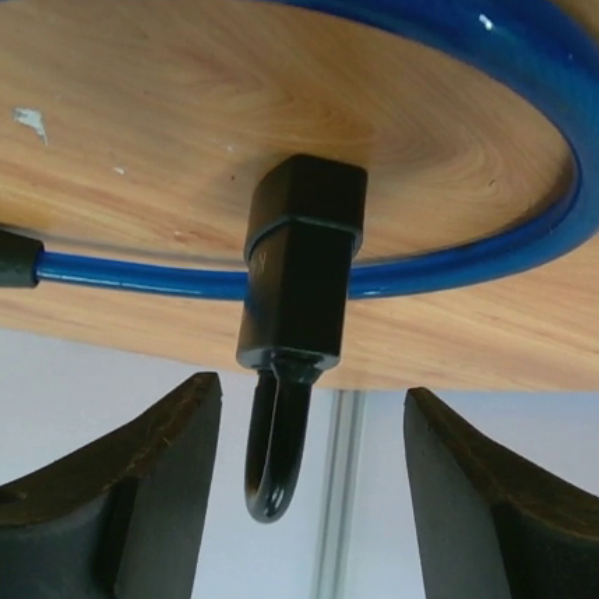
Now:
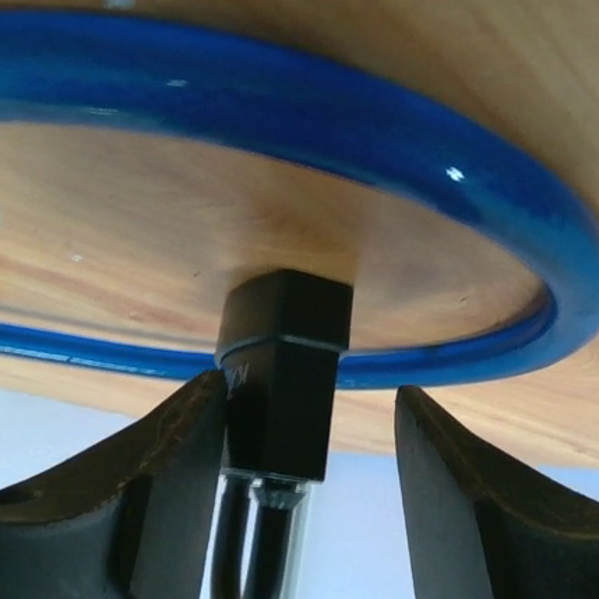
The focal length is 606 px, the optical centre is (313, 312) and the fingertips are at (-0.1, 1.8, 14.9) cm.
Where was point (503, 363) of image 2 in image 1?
[534, 251]
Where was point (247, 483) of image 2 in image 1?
[268, 360]
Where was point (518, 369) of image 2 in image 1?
[548, 256]
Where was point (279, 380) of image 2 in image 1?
[292, 260]
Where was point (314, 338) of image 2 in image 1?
[328, 219]
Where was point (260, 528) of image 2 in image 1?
[281, 399]
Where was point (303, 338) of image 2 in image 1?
[317, 219]
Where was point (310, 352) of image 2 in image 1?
[323, 232]
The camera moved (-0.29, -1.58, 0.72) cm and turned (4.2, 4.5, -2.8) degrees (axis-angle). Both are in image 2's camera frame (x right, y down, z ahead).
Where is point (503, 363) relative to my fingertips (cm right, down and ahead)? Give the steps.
Match in image 1: (534, 251)
Lens distortion: small
Without the rotation = (534, 251) rotated by (-4.2, -4.5, 2.8) degrees = (482, 306)
Shift in y = 306 - 363 = -57 px
Pixels from centre = 306 - 312 = -6 px
Depth = (focal length * move down - pixels from centre * move ahead) / shift = (606 * (-1.58) - (-6) * 0.72) / (-57) = (-957.48 - (-4.32)) / (-57) = -953.16 / (-57) = 16.7 cm
Right of the camera = (x - centre x) * depth / focal length = (503 - 313) * 16.7 / 606 = 5.2 cm
Down from the camera = (y - centre y) * depth / focal length = (363 - 312) * 16.7 / 606 = 1.4 cm
From the fingertips = (right, down, depth) - fingertips = (5.2, 1.4, 16.7) - (-0.1, 1.8, 14.9) = (5.3, -0.4, 1.8) cm
Is that point where the fingertips would close? no
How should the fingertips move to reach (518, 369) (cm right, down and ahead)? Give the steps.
Match in image 1: (548, 256)
Lens distortion: small
Without the rotation = (548, 256) rotated by (-4.2, -4.5, 2.8) degrees = (495, 312)
Shift in y = 312 - 369 = -57 px
Pixels from centre = 312 - 312 = 0 px
Depth = (focal length * move down - pixels from centre * move ahead) / shift = (606 * (-1.58) - 0 * 0.72) / (-57) = (-957.48 - 0) / (-57) = -957.48 / (-57) = 16.8 cm
Right of the camera = (x - centre x) * depth / focal length = (518 - 313) * 16.8 / 606 = 5.7 cm
Down from the camera = (y - centre y) * depth / focal length = (369 - 312) * 16.8 / 606 = 1.6 cm
From the fingertips = (right, down, depth) - fingertips = (5.7, 1.6, 16.8) - (-0.1, 1.8, 14.9) = (5.8, -0.2, 1.9) cm
Is that point where the fingertips would close? no
